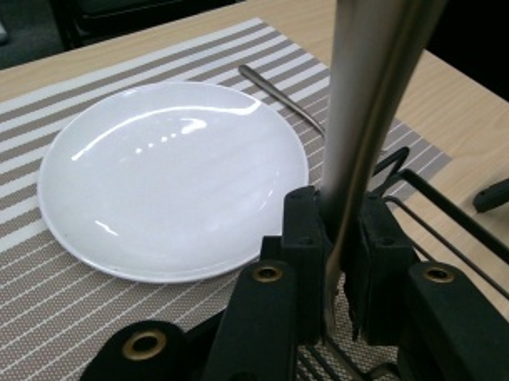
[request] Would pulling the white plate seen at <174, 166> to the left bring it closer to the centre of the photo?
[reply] no
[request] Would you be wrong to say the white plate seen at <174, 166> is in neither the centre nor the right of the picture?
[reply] no
